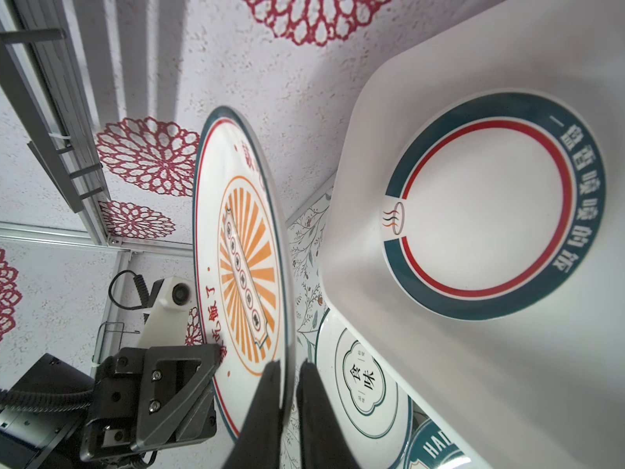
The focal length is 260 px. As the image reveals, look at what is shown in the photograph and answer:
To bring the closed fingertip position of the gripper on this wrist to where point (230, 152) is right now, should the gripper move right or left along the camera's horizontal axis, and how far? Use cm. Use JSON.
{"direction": "left", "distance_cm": 4.1}

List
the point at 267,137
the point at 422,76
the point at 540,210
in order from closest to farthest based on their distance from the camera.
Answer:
the point at 540,210
the point at 422,76
the point at 267,137

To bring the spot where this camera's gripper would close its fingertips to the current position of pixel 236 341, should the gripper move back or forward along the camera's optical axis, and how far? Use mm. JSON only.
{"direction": "forward", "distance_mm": 78}

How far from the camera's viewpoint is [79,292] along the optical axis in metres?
0.633

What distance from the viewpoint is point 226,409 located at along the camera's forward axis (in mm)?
176

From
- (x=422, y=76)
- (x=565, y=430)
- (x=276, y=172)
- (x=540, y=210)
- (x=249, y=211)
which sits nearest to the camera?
(x=249, y=211)

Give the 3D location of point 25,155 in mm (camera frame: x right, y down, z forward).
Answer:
(-476, -122, 393)

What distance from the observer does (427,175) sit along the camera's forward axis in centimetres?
28.5

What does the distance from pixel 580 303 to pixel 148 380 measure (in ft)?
0.970

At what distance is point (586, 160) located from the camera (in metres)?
0.181

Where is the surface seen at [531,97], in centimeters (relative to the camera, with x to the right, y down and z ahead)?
(16.3, -9.7, 21.0)

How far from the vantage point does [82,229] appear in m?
0.640

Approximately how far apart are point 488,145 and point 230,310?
0.808 ft

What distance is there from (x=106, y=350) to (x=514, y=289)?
802mm

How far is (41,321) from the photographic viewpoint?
22.83 inches

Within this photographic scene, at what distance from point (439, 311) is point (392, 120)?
19.8cm

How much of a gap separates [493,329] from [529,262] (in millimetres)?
56

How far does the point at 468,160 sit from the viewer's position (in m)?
0.251

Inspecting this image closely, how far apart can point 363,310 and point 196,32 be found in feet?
1.097

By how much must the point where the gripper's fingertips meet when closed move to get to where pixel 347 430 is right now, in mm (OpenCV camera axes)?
(51, 190, 258)

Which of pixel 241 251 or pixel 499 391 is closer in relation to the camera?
pixel 241 251

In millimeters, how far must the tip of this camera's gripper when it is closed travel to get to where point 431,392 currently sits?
144

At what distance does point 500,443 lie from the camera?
0.546ft

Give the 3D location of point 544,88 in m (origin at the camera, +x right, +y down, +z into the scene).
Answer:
(0.171, -0.101, 0.207)

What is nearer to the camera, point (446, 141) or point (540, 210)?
point (540, 210)

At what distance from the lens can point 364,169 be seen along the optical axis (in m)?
0.320
